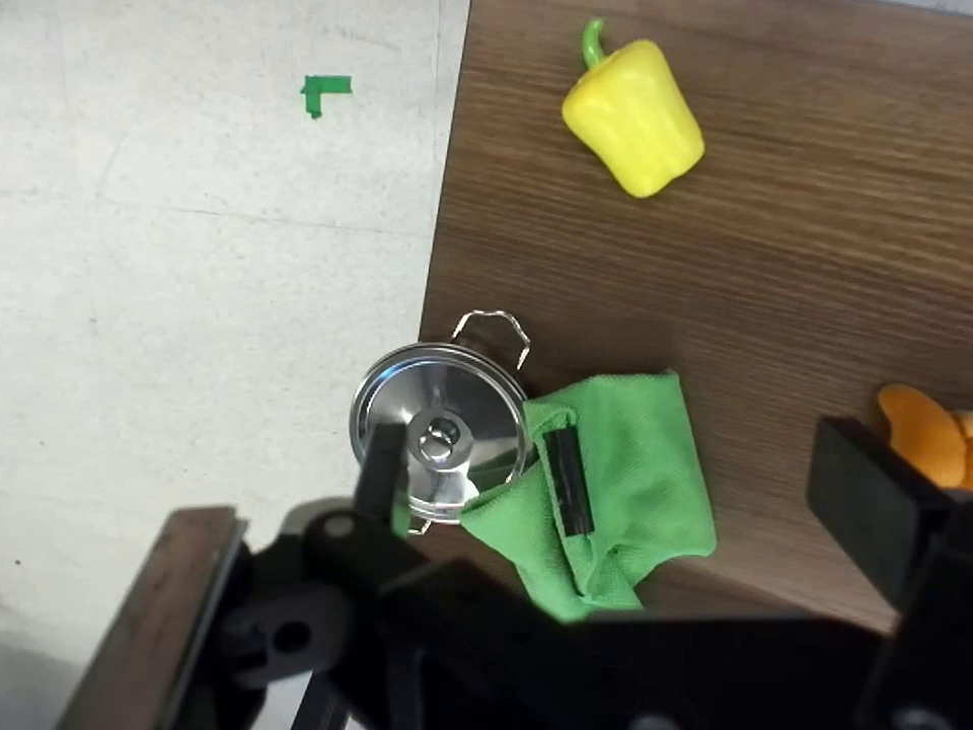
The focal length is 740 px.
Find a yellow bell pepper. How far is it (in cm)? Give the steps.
Pixel: (629, 115)
Opposite edges: (583, 54), (688, 169)
Size in pixels = √((688 - 583)² + (169 - 54)²) = 156 px
Actual size ≈ 7.2 cm
Depth = focal length × actual size / size in pixels = 740 × 7.2 / 156 = 34.2 cm
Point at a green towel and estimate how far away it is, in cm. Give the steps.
Pixel: (584, 571)
Opposite edges: (467, 529), (700, 471)
Size in pixels = √((700 - 467)² + (529 - 471)²) = 240 px
Actual size ≈ 12.7 cm
Depth = focal length × actual size / size in pixels = 740 × 12.7 / 240 = 39.2 cm
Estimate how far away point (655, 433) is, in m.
0.363
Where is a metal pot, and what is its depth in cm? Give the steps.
Pixel: (435, 388)
Opposite edges: (405, 347), (507, 482)
Size in pixels = √((507 - 405)² + (482 - 347)²) = 169 px
Actual size ≈ 9.2 cm
Depth = focal length × actual size / size in pixels = 740 × 9.2 / 169 = 40.3 cm
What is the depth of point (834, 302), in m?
0.361
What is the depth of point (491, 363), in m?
0.384
